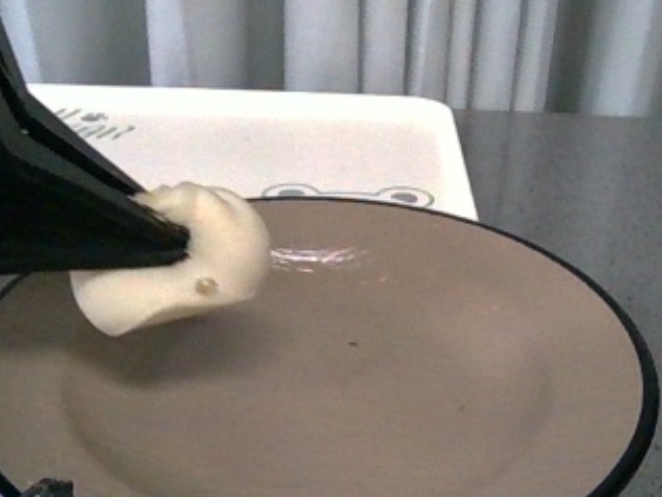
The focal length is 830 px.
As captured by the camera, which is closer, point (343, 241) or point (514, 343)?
point (514, 343)

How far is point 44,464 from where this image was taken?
0.222 meters

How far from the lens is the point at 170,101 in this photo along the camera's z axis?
659 mm

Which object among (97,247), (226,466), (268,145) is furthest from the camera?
(268,145)

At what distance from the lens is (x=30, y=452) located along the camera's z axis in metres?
0.225

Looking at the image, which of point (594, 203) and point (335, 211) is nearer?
point (335, 211)

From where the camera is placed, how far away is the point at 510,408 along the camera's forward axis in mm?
273

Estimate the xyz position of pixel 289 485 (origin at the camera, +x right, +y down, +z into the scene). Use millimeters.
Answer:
(-13, 75, 258)

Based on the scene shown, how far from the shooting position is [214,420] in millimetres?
284

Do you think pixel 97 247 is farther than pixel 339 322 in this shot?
No

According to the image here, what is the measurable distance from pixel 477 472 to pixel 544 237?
24.1 cm

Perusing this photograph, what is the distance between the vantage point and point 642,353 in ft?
0.863

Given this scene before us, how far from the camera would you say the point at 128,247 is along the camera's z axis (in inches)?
9.60

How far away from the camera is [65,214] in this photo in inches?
9.12

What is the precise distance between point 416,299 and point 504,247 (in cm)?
4.1

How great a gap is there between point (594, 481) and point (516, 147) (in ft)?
1.389

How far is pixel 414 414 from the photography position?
0.283 m

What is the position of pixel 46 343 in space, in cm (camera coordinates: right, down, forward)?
(-9.5, 3.2, 27.5)

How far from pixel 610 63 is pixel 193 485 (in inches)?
21.50

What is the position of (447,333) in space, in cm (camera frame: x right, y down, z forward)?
(4.5, 3.3, 31.9)

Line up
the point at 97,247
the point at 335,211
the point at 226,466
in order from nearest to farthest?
1. the point at 97,247
2. the point at 226,466
3. the point at 335,211

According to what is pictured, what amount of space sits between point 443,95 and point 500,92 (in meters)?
0.045

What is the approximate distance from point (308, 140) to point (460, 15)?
0.534 feet
